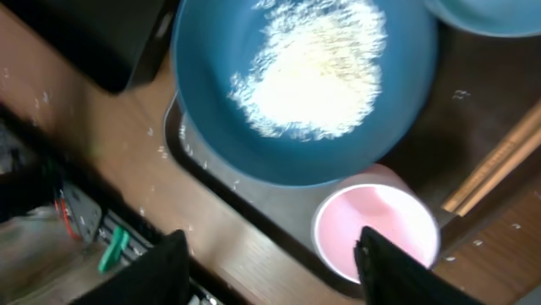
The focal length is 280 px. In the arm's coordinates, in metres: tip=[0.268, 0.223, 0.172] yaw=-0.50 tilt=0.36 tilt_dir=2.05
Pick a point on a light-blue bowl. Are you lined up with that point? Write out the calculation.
Light-blue bowl: pixel (499, 18)
Going straight down, the gripper lands at: (325, 148)
Gap right in the image ≈ 0.119 m
Gap up in the image ≈ 0.106 m
Image right, in the arm's axes = (cos(yaw), sin(yaw)) = (cos(-0.50), sin(-0.50)) = (0.878, -0.479)
Image up, in the arm's axes = (-sin(yaw), cos(yaw)) = (0.479, 0.878)
Move = gap right · image right + gap up · image up = 0.119 · (0.878, -0.479) + 0.106 · (0.479, 0.878) = (0.155, 0.036) m
New position = tip + move = (0.268, 0.223) + (0.155, 0.036) = (0.423, 0.259) m
Length of the move = √(0.155² + 0.036²) = 0.159 m
Lined up (within 0.02 m)? 0.159 ≥ 0.02, so no
